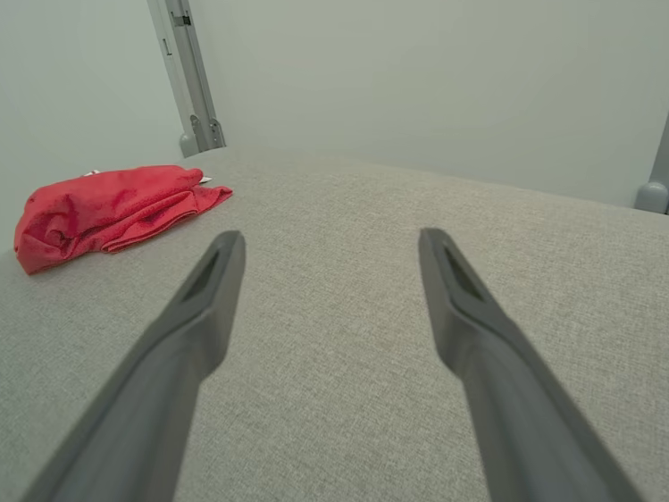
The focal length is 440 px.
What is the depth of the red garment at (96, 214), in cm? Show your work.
True span ~ 18.0 cm
Edge pixels: (15, 236), (202, 187)
Apparent span = sqrt((202 - 15)**2 + (236 - 187)**2) = 193 px
Distance = focal length * true span / apparent span = 440 * 18.0 / 193 = 41.0 cm
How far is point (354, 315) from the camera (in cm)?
30.8
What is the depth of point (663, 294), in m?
0.292
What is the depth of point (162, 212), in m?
0.452
